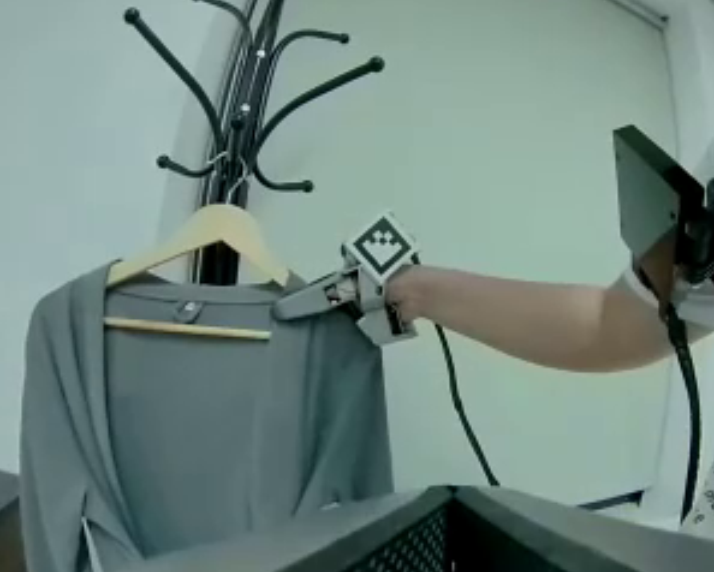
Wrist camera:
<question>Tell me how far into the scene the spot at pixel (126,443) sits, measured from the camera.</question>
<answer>Around 41.2 cm.</answer>
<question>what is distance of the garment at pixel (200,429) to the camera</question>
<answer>Around 42.7 cm.</answer>
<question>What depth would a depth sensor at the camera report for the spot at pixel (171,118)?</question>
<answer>Around 87.0 cm.</answer>
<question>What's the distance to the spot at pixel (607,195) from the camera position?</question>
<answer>Around 95.9 cm.</answer>
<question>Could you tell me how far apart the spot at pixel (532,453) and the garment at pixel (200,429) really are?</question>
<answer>Around 89.1 cm.</answer>
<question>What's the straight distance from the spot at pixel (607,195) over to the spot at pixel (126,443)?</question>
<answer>Around 129.4 cm.</answer>
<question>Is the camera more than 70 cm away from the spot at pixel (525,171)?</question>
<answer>Yep.</answer>
